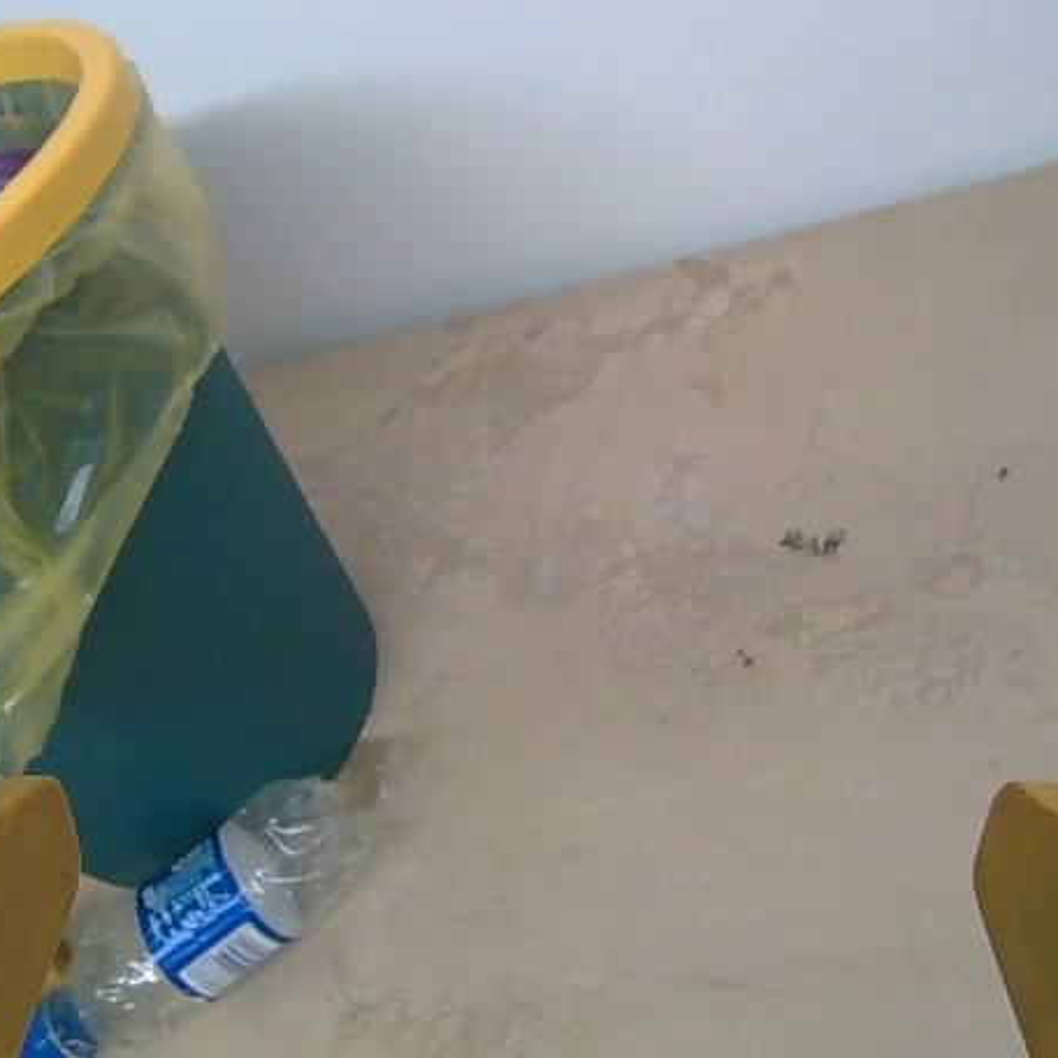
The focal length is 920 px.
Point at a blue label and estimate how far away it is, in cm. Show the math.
Pixel: (207, 936)
Opposite edges: (166, 871), (240, 978)
Size in the image = sqrt((240 - 166)**2 + (978 - 871)**2) = 130 px
True size ~ 5.2 cm
Depth = focal length * true size / size in the image = 920 * 5.2 / 130 = 36.8 cm
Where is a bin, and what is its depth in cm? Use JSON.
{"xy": [216, 676], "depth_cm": 35.9}
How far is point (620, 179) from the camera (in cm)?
61.5
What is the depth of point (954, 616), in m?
0.411
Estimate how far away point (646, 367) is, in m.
0.580
